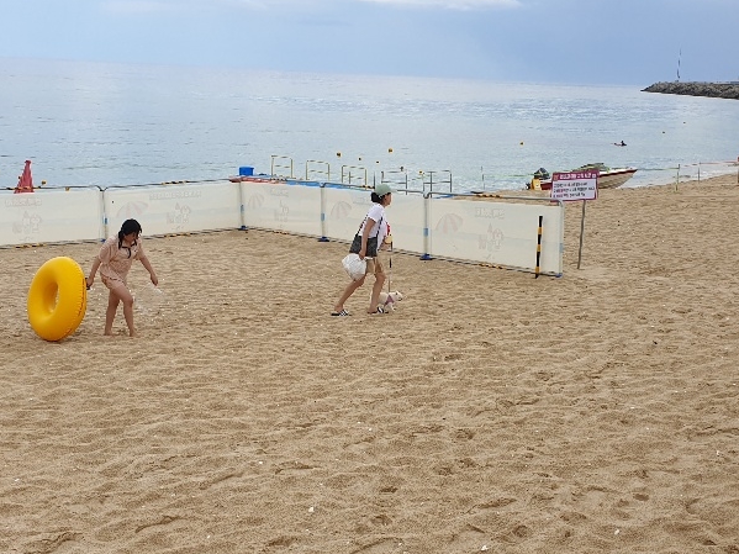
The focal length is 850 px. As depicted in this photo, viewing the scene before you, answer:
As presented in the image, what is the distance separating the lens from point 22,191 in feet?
52.3

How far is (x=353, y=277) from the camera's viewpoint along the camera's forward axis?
32.4ft

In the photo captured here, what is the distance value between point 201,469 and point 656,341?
5066 mm

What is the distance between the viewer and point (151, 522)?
4.93 metres

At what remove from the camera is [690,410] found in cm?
659

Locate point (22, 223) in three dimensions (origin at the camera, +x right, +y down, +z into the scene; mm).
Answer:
(-6163, -940, 15350)

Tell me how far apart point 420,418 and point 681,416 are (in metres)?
2.02

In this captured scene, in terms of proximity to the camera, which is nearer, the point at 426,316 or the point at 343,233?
the point at 426,316

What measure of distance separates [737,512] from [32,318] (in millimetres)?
7175

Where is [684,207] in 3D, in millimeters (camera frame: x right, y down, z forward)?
(7802, -1711, 20837)

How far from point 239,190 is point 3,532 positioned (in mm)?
13059

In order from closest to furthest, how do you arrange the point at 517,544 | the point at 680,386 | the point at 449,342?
1. the point at 517,544
2. the point at 680,386
3. the point at 449,342

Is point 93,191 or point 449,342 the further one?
point 93,191

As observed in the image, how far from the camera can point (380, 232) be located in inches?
390

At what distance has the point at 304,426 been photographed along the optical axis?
21.1 feet

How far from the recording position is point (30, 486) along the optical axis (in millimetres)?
5428

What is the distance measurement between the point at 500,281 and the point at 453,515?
24.4ft

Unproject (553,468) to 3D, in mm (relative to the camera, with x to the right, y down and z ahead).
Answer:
(1222, 1271, 5580)

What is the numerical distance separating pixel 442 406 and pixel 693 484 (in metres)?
2.13

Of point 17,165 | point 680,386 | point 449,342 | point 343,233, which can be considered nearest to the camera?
point 680,386

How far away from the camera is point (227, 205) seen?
17.3 metres

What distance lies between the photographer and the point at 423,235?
14.1m

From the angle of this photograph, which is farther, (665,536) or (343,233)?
(343,233)
